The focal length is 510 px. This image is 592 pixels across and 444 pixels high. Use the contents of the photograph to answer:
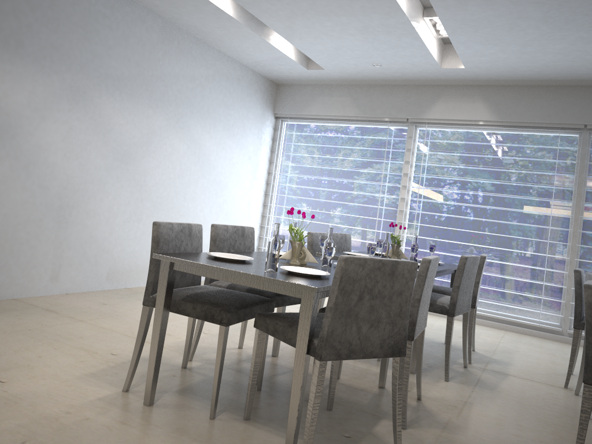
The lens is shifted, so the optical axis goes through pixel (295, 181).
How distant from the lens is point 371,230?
602 centimetres

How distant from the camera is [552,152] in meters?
5.24

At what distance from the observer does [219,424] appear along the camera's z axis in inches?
81.1

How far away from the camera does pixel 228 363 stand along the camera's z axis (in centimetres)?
286

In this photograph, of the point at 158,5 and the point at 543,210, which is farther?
the point at 543,210

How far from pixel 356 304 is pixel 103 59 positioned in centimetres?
327

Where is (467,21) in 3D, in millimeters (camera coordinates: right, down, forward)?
(1313, -1222, 3901)

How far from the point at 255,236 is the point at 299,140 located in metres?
1.36

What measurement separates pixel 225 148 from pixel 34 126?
2343 mm

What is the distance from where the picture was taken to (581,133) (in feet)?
16.8

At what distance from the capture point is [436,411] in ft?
8.33

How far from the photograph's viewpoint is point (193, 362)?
280cm

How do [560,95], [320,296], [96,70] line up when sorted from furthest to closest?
[560,95]
[96,70]
[320,296]

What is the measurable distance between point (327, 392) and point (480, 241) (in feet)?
11.2

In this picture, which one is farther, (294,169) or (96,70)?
(294,169)

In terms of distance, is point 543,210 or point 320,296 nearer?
point 320,296

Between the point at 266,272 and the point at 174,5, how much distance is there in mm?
3128

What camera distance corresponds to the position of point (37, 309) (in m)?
3.48

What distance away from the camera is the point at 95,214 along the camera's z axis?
168 inches

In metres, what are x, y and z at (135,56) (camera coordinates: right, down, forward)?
(-1.41, -1.10, 4.48)

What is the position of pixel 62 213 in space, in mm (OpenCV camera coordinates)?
(-1814, 243, 3974)

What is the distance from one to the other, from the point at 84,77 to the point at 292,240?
2.47 metres

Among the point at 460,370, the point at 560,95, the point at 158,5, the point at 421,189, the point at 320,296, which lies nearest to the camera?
the point at 320,296
